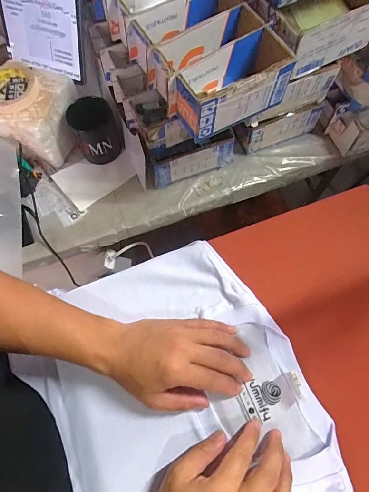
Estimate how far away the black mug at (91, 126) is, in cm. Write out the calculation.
Endpoints: (79, 97), (112, 161)
True span ≈ 13.5 cm
Apparent span = √((112 − 79)² + (161 − 97)²) = 72 px
Focal length ≈ 330 px
Depth = focal length × true span ÷ apparent span = 330 × 13.5 ÷ 72 = 61.9 cm
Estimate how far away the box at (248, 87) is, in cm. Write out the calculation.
Endpoints: (176, 112), (292, 54)
True span ≈ 18.0 cm
Apparent span = √((292 − 176)² + (112 − 54)²) = 130 px
Depth = focal length × true span ÷ apparent span = 330 × 18.0 ÷ 130 = 45.7 cm
